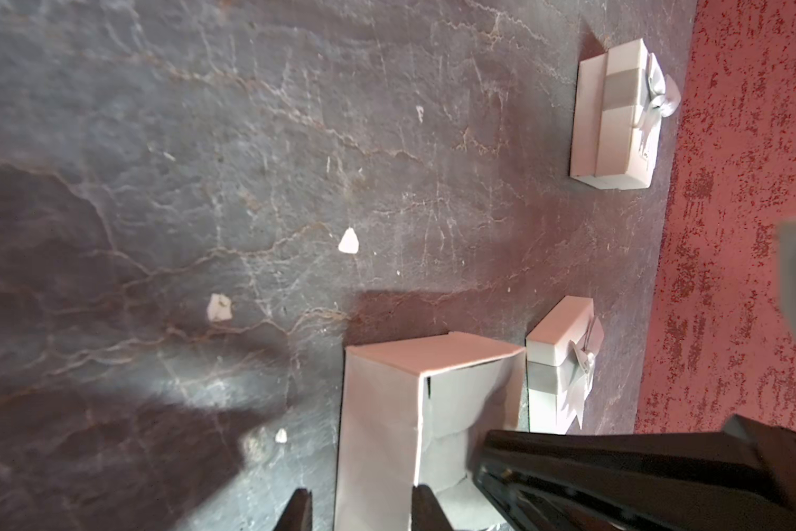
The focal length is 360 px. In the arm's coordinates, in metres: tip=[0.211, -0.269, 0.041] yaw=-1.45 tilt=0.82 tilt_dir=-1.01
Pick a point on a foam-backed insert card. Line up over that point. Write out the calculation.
Foam-backed insert card: pixel (434, 390)
Where the gripper would land: (296, 456)
Gap right in the image ≈ 0.037 m
Gap up in the image ≈ 0.019 m
Image right, in the arm's axes = (cos(yaw), sin(yaw)) = (cos(-1.45), sin(-1.45)) = (0.121, -0.993)
Image up, in the arm's axes = (-sin(yaw), cos(yaw)) = (0.993, 0.121)
Move = gap right * image right + gap up * image up = 0.037 * (0.121, -0.993) + 0.019 * (0.993, 0.121) = (0.023, -0.034) m
Target = tip + move = (0.211, -0.269) + (0.023, -0.034) = (0.234, -0.303) m
Distance to move = sqrt(0.023^2 + (-0.034)^2) = 0.041 m
Lined up before the move (within 0.02 m)? 0.041 >= 0.02, so no
